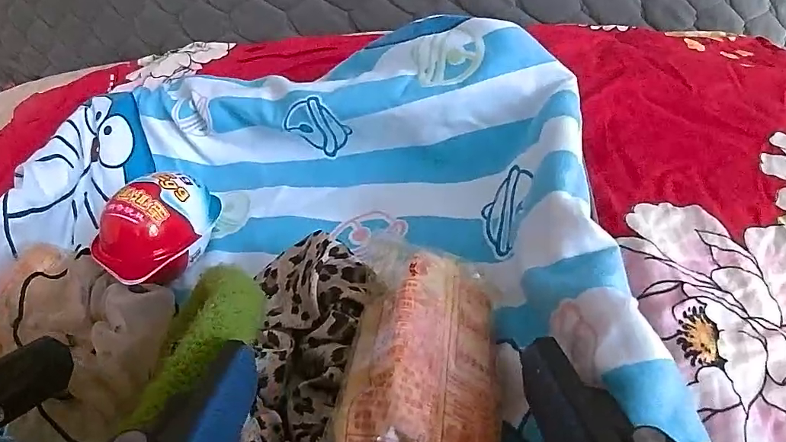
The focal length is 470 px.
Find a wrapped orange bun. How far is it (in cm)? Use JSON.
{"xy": [421, 377], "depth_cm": 11.0}
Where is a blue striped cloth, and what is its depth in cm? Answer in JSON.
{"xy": [398, 141], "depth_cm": 22.4}
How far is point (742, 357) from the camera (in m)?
0.130
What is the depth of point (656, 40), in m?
0.297
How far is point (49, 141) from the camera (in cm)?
23.6
